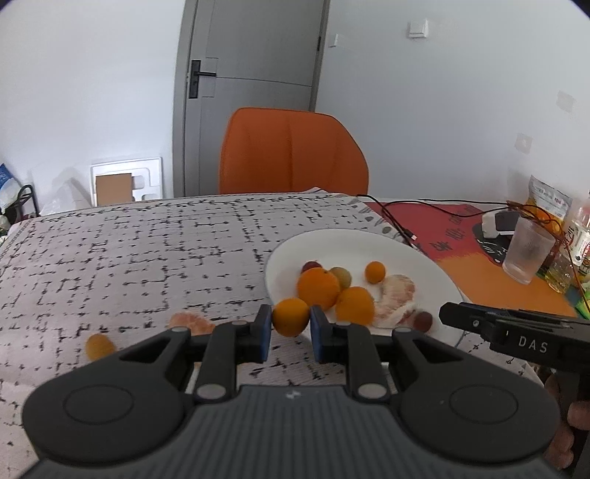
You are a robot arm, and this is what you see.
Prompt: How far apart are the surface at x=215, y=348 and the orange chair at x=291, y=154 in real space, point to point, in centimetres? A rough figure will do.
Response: 77 cm.

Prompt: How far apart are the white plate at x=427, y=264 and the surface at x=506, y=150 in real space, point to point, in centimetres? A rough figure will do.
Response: 64 cm.

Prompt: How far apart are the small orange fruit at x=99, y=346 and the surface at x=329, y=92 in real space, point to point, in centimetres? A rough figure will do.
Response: 167 cm.

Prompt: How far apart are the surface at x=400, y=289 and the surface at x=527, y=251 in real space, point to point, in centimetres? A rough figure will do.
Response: 31 cm.

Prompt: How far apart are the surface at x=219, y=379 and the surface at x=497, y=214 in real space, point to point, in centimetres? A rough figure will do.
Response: 64 cm.

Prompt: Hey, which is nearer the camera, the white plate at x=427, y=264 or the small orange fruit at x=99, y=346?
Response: The small orange fruit.

